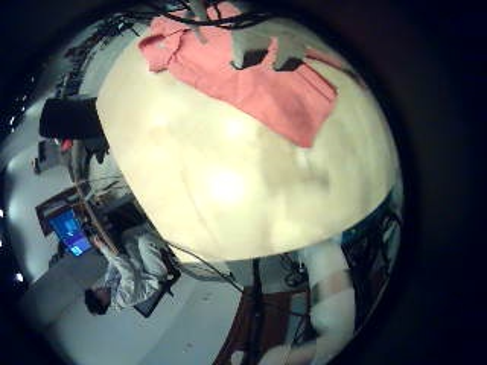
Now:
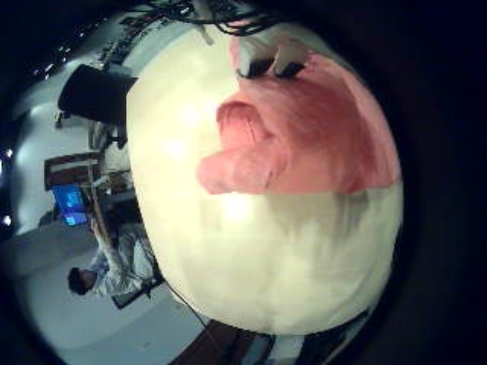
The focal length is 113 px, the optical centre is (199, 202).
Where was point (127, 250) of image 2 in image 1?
[135, 253]
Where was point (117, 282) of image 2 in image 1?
[132, 288]
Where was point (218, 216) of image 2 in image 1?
[170, 125]
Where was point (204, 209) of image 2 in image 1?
[162, 128]
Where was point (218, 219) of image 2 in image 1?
[171, 127]
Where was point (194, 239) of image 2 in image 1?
[164, 158]
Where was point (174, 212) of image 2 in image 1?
[146, 149]
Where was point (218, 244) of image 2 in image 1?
[179, 146]
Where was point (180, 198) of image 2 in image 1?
[147, 135]
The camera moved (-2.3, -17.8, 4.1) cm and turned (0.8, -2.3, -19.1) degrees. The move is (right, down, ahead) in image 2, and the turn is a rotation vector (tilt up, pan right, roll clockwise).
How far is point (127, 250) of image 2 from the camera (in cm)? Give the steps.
Same point in image 1: (135, 253)
Lens distortion: too large to triangulate
Depth by eye ≈ 100.6 cm
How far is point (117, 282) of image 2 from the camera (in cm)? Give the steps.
Same point in image 1: (132, 288)
Lens distortion: too large to triangulate
Depth by eye ≈ 73.3 cm
